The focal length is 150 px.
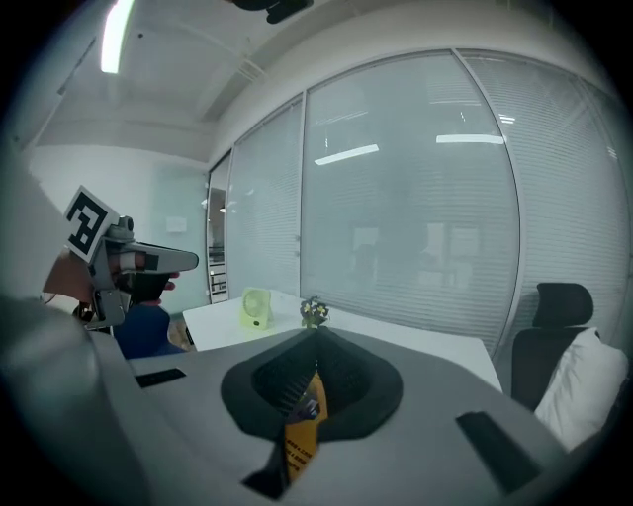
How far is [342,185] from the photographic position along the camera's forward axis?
0.699 meters

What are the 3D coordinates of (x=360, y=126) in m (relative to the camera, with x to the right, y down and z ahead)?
(0.223, -0.665, 0.621)

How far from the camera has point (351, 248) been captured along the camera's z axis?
0.691 metres

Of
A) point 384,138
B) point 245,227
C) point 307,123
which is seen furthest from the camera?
point 245,227

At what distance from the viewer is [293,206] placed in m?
0.885

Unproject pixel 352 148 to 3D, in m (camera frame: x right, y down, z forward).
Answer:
(0.178, -0.535, 0.657)

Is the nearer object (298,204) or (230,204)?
(298,204)

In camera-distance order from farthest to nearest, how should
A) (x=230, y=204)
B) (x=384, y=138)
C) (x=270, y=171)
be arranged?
(x=230, y=204), (x=270, y=171), (x=384, y=138)

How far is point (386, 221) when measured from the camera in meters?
0.596

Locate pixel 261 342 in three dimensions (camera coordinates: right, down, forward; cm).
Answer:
(-3.3, 5.2, 7.8)

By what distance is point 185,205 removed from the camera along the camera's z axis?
5.467ft

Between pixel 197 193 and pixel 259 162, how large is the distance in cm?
148.7

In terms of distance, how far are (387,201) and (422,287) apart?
1.267 feet

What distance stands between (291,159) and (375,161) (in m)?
0.561

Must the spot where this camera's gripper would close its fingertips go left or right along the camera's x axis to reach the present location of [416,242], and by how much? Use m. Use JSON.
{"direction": "right", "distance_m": 0.403}

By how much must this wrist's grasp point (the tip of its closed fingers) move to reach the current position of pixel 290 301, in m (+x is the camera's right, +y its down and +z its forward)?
(-0.144, 0.214, 0.701)

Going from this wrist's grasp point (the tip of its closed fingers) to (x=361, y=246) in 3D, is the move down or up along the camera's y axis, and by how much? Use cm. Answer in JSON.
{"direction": "up", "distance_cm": 8.7}

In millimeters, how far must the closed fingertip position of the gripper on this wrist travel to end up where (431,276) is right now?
605

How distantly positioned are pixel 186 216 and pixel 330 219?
2.178m

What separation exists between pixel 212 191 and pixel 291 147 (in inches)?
69.03

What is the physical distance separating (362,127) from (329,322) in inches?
37.42

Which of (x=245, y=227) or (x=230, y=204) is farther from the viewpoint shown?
(x=230, y=204)

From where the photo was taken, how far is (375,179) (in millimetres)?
609

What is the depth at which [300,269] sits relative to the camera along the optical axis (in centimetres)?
87.5

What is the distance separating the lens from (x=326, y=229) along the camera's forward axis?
76.1cm

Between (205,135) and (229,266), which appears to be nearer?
(229,266)

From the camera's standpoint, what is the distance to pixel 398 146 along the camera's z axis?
1.759 feet
